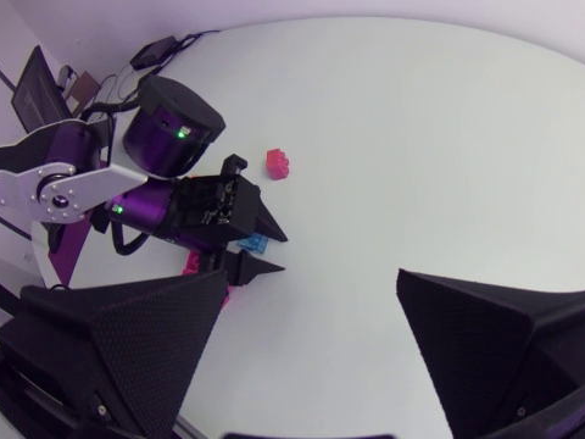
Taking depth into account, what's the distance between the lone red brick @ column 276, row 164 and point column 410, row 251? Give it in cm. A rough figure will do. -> 21 centimeters
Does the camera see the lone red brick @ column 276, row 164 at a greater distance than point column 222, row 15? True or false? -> false
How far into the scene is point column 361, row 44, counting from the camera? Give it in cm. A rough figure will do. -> 48 centimeters
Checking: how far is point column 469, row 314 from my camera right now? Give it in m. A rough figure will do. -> 0.06 meters
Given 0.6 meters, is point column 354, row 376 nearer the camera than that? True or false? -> true
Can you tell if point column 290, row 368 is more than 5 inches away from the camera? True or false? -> true
